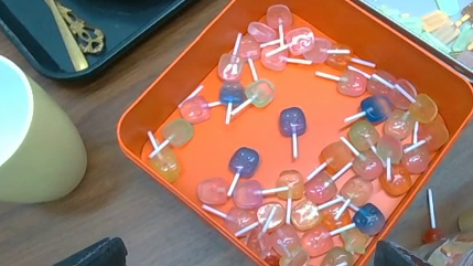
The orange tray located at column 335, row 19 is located 24.3 cm from the end effector's fingertips.
